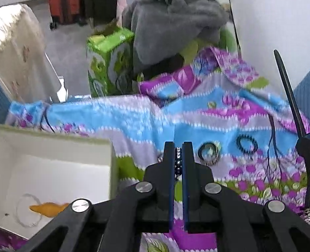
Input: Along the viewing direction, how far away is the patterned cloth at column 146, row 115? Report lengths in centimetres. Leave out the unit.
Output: 44.3
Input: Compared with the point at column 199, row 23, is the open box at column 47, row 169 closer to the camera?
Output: Yep
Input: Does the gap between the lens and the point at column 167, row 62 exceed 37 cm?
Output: Yep
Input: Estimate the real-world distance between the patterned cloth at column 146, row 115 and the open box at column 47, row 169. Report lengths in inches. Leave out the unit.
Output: 9.6
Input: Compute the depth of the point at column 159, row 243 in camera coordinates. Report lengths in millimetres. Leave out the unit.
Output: 299
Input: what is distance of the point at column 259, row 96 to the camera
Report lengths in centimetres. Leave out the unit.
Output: 52.8
